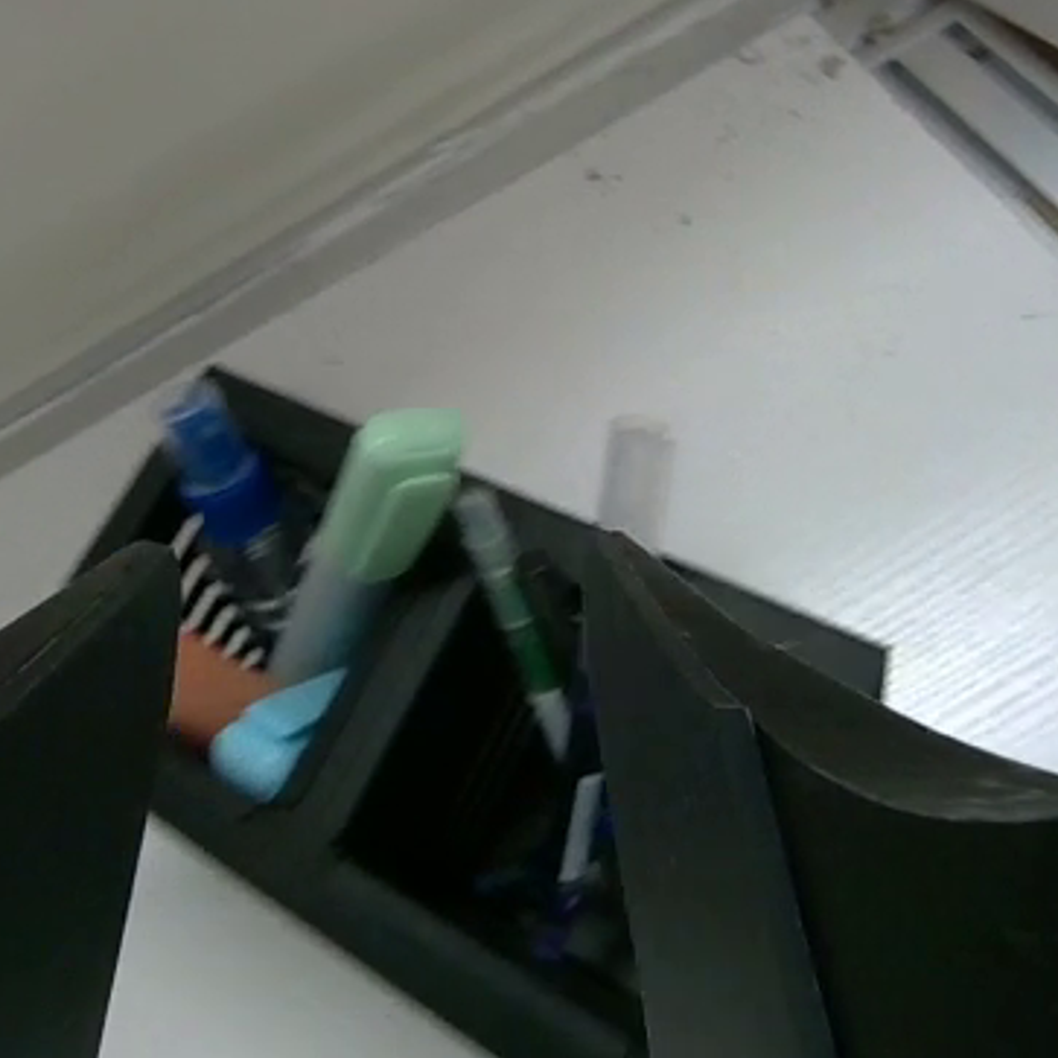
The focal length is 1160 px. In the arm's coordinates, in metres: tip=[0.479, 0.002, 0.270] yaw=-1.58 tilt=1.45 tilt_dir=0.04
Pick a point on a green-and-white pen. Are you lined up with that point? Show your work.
Green-and-white pen: at (517, 613)
Spot straight below the gripper: (676, 890)
Offset right in the image ≈ -0.010 m
Offset up in the image ≈ 0.037 m
Image right, in the arm's axes = (cos(yaw), sin(yaw)) = (cos(-1.58), sin(-1.58)) = (-0.009, -1.000)
Image up, in the arm's axes = (-sin(yaw), cos(yaw)) = (1.000, -0.009)
Move = offset right * image right + offset up * image up = -0.010 * (-0.009, -1.000) + 0.037 * (1.000, -0.009) = (0.037, 0.010) m
Target = tip + move = (0.479, 0.002) + (0.037, 0.010) = (0.516, 0.012) m
Distance to move = sqrt(0.037^2 + 0.010^2) = 0.038 m
Lined up (within 0.02 m)? 0.038 >= 0.02, so no
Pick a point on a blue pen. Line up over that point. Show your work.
Blue pen: at (225, 496)
Spot straight below the gripper: (676, 890)
Offset right in the image ≈ -0.083 m
Offset up in the image ≈ 0.076 m
Image right, in the arm's axes = (cos(yaw), sin(yaw)) = (cos(-1.58), sin(-1.58)) = (-0.009, -1.000)
Image up, in the arm's axes = (-sin(yaw), cos(yaw)) = (1.000, -0.009)
Move = offset right * image right + offset up * image up = -0.083 * (-0.009, -1.000) + 0.076 * (1.000, -0.009) = (0.077, 0.082) m
Target = tip + move = (0.479, 0.002) + (0.077, 0.082) = (0.556, 0.084) m
Distance to move = sqrt(0.077^2 + 0.082^2) = 0.112 m
Lined up before moving (within 0.02 m)? 0.112 >= 0.02, so no
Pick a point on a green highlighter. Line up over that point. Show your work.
Green highlighter: at (386, 496)
Spot straight below the gripper: (676, 890)
Offset right in the image ≈ -0.026 m
Offset up in the image ≈ 0.050 m
Image right, in the arm's axes = (cos(yaw), sin(yaw)) = (cos(-1.58), sin(-1.58)) = (-0.009, -1.000)
Image up, in the arm's axes = (-sin(yaw), cos(yaw)) = (1.000, -0.009)
Move = offset right * image right + offset up * image up = -0.026 * (-0.009, -1.000) + 0.050 * (1.000, -0.009) = (0.050, 0.026) m
Target = tip + move = (0.479, 0.002) + (0.050, 0.026) = (0.529, 0.028) m
Distance to move = sqrt(0.050^2 + 0.026^2) = 0.056 m
Lined up before moving (within 0.02 m)? 0.056 >= 0.02, so no
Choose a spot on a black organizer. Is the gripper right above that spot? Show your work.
Black organizer: at (357, 875)
Spot straight below the gripper: (676, 890)
Offset right in the image ≈ -0.048 m
Offset up in the image ≈ -0.015 m
Image right, in the arm's axes = (cos(yaw), sin(yaw)) = (cos(-1.58), sin(-1.58)) = (-0.009, -1.000)
Image up, in the arm's axes = (-sin(yaw), cos(yaw)) = (1.000, -0.009)
Move = offset right * image right + offset up * image up = -0.048 * (-0.009, -1.000) + (-0.015) * (1.000, -0.009) = (-0.015, 0.048) m
Target = tip + move = (0.479, 0.002) + (-0.015, 0.048) = (0.464, 0.050) m
Distance to move = sqrt((-0.015)^2 + 0.048^2) = 0.050 m
Lined up (within 0.02 m)? 0.050 >= 0.02, so no
